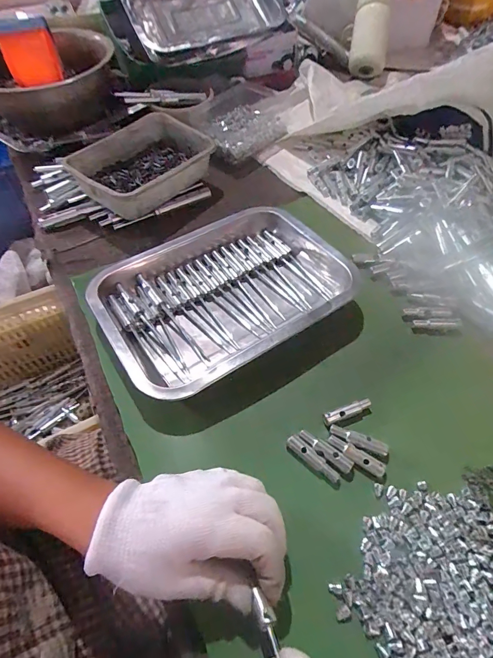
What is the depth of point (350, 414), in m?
0.338
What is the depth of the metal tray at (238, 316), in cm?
41.0
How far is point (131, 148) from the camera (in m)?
0.490
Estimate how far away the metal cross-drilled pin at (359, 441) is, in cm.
32.7
